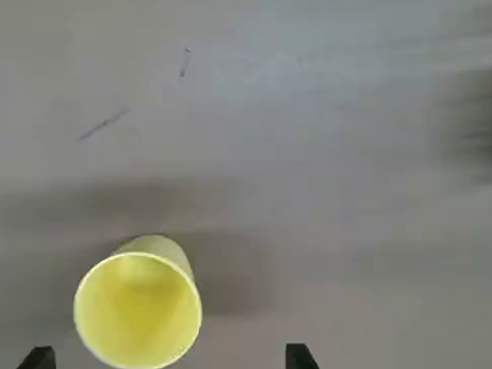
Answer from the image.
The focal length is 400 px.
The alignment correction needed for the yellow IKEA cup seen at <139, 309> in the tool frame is 0.034 m left and 0.035 m down.
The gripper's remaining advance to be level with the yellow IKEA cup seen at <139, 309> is 0.132 m.
